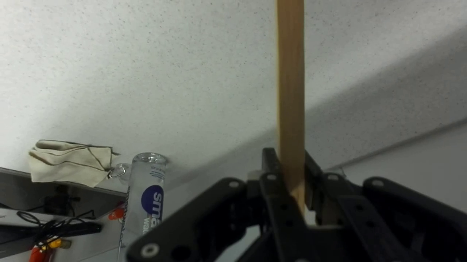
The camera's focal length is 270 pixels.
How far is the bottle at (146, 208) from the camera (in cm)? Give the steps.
Real span: about 7.1 cm
Endpoints: (125, 205), (162, 211)
Span in pixels = sqrt((162 - 125)^2 + (211 - 205)^2) = 37 px
Distance = focal length * real span / span in pixels = 270 * 7.1 / 37 = 51.8 cm
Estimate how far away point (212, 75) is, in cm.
39.2
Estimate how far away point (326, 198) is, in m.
0.11
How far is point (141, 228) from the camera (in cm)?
48.7
